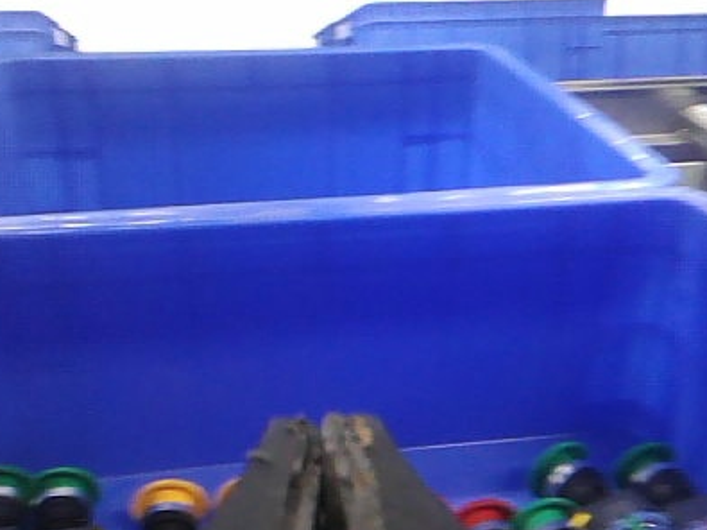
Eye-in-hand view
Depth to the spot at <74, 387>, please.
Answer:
roughly 0.453 m
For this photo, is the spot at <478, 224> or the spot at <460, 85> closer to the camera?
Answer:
the spot at <478, 224>
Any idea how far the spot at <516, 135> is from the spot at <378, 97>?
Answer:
roughly 0.117 m
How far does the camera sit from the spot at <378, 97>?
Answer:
roughly 0.722 m
